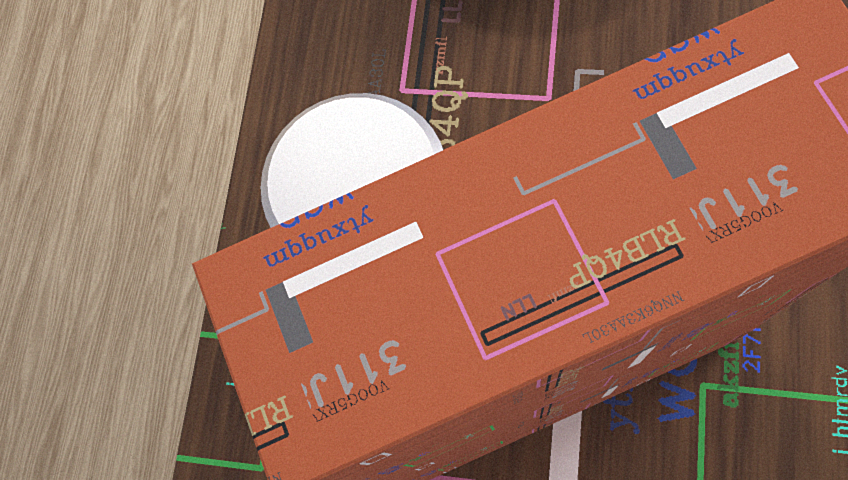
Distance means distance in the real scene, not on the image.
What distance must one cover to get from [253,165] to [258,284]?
256 millimetres

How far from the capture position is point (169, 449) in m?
1.041

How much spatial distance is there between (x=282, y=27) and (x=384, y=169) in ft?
0.622

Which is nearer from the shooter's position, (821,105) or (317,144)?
(821,105)

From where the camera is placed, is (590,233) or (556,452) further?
(556,452)

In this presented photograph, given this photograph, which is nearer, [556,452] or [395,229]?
[395,229]

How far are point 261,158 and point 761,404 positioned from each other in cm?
27.9

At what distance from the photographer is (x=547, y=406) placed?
0.885 ft

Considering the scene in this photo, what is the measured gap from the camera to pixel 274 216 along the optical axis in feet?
1.034

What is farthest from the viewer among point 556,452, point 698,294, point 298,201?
point 556,452

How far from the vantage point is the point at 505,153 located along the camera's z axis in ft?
0.656

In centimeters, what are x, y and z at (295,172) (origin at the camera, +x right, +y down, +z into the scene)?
(-5.0, -2.6, 31.9)

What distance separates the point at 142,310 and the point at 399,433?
98.8 centimetres

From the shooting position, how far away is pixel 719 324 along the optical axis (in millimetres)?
255

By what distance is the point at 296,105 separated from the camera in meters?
0.451

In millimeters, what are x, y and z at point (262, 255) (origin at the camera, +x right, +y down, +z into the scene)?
(-39, 4, 200)

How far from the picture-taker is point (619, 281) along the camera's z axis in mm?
188

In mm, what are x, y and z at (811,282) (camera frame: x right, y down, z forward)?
(120, 13, 255)

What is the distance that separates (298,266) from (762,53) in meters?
0.124

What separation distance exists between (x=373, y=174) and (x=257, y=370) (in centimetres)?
13.6

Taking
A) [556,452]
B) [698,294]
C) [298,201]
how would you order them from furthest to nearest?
[556,452], [298,201], [698,294]

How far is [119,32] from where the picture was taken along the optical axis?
4.026 ft

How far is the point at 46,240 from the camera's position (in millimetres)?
1145
